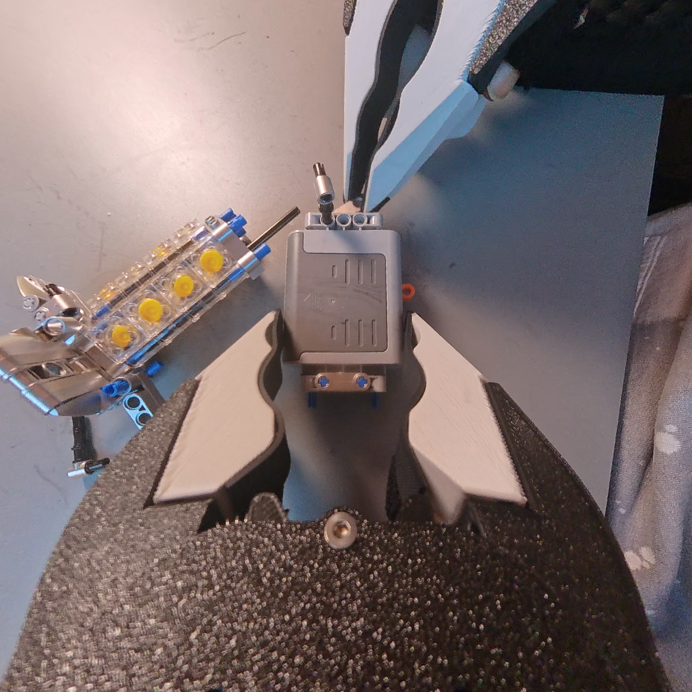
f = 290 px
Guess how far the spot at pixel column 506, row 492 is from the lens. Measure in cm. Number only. 6.2
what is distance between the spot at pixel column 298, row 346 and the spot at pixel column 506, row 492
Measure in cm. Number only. 9.2
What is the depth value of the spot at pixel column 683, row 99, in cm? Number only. 27.3
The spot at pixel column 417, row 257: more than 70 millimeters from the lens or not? yes
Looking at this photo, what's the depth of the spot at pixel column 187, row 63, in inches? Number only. 7.6
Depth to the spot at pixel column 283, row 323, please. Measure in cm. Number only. 13.3
